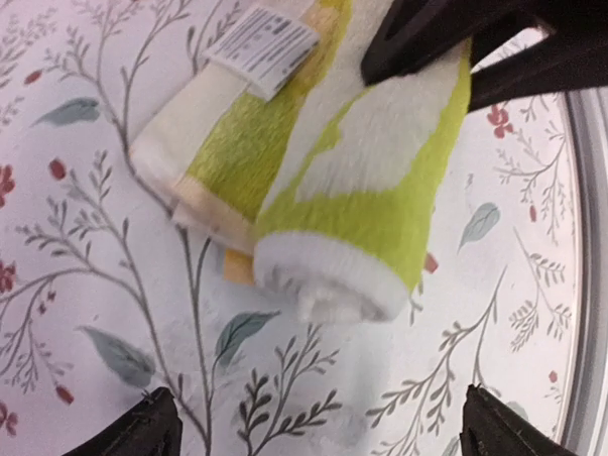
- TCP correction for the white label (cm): 2 to the left / 10 up
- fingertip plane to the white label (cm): 6
